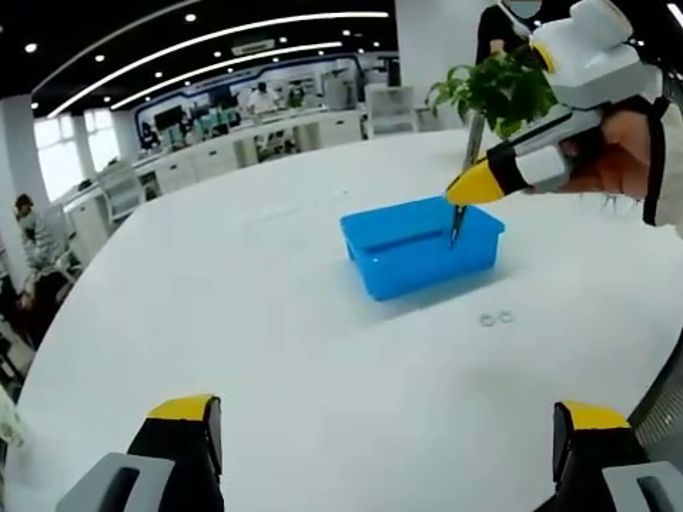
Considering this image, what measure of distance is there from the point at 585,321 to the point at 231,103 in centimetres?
571.7

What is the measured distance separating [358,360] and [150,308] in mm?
316

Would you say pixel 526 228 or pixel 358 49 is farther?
pixel 358 49

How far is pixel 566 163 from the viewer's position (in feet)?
0.48

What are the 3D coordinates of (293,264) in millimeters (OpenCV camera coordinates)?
(-65, 12, 402)

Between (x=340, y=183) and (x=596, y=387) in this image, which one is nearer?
(x=596, y=387)

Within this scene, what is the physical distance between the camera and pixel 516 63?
1.691 feet

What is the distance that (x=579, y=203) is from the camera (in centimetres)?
42.8

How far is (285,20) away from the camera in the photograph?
363.1cm

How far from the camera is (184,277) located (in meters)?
0.42

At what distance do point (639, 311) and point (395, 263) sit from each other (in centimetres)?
28.0

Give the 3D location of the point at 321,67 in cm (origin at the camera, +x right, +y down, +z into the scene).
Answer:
(-48.4, -336.6, 467.6)

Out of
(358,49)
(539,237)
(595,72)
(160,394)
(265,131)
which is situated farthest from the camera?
(358,49)

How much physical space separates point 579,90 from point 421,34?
356.5 centimetres

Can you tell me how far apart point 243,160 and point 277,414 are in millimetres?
3060

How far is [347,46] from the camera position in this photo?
4549 millimetres

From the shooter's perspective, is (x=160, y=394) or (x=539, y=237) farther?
(x=539, y=237)

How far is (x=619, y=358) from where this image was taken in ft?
0.55

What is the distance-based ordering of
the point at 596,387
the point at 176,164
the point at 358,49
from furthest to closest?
1. the point at 358,49
2. the point at 176,164
3. the point at 596,387

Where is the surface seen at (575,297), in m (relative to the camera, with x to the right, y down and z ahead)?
(0.245, 0.045, 0.247)

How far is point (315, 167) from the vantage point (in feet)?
2.75

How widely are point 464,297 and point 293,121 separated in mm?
2805

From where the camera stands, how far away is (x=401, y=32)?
296.4 cm
